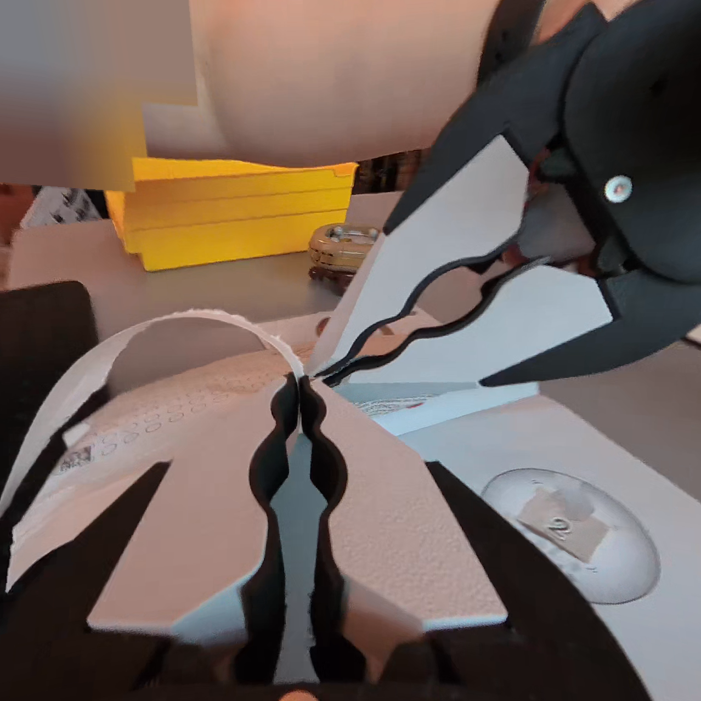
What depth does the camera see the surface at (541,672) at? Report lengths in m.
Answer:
0.055m
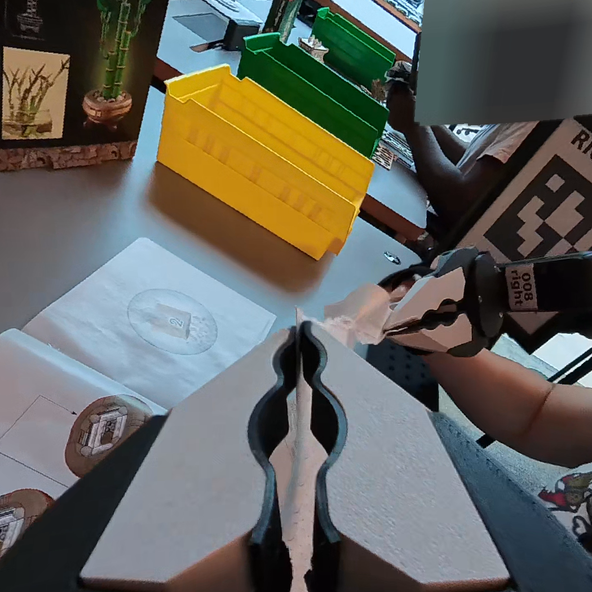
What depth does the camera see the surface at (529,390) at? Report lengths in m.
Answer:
0.520m
